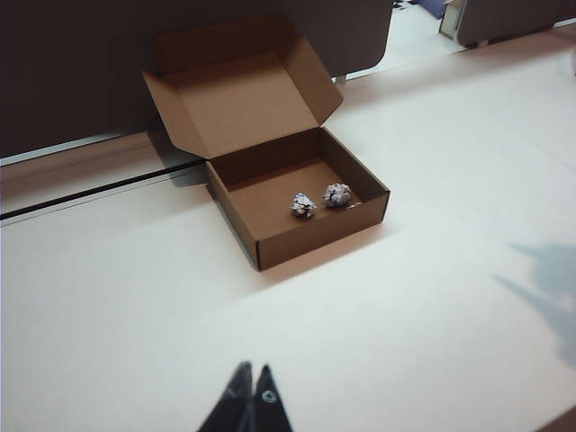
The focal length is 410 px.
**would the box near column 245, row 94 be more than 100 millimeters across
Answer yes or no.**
Yes

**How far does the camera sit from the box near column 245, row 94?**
About 68.8 centimeters

